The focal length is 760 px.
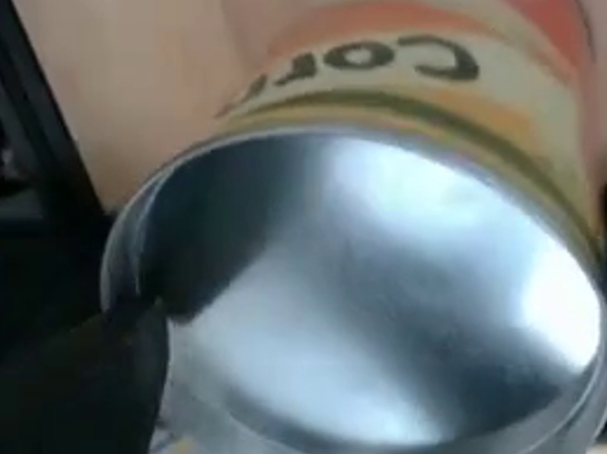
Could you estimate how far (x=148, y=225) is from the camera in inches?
4.39

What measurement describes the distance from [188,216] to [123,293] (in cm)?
1.6

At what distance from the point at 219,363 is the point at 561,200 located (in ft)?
0.203

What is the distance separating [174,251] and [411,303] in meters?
0.036

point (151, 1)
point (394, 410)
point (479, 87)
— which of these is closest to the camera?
point (479, 87)

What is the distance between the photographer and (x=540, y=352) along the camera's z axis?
0.360 ft

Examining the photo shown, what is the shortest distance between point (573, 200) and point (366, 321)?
0.036m

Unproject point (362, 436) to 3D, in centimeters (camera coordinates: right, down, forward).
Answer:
(1.0, 3.5, 12.7)

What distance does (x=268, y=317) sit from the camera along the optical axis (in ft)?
0.390

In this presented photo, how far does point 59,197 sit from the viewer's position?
0.232m

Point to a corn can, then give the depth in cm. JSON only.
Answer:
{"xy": [383, 281], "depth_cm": 11.1}

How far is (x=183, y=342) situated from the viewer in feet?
0.407

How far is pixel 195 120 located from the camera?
0.701 ft

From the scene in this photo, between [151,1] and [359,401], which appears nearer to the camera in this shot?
[359,401]

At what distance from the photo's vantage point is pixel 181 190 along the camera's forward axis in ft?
0.359

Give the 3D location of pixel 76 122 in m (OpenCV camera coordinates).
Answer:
(-0.065, -0.030, 0.225)

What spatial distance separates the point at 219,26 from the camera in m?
0.193
